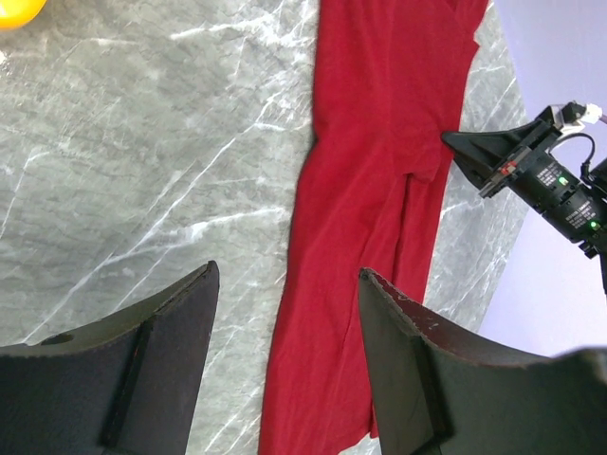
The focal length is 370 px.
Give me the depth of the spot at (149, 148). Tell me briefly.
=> Somewhere near 24.0 cm.
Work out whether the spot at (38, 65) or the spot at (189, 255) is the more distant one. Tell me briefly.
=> The spot at (189, 255), I'd say.
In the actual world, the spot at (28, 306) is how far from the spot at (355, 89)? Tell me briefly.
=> roughly 30.0 cm
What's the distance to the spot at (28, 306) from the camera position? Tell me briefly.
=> 21.6 cm.
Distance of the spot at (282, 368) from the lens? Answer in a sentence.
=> The depth is 37.3 cm.
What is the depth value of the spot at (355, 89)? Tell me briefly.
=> 34.0 cm, roughly.
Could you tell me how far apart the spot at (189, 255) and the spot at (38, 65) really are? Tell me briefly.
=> Around 14.7 cm, point to point.
